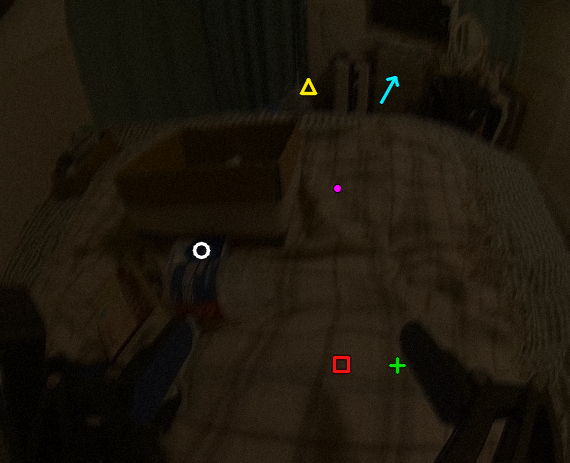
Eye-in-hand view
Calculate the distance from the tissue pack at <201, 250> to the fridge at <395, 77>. roughly 2047 mm
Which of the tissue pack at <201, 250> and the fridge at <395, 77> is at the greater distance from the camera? the fridge
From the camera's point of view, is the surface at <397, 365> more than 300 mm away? nope
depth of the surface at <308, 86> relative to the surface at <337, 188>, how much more roughly 1698 mm
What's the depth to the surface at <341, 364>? roughly 146 mm
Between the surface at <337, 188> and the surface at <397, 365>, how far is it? roughly 294 mm
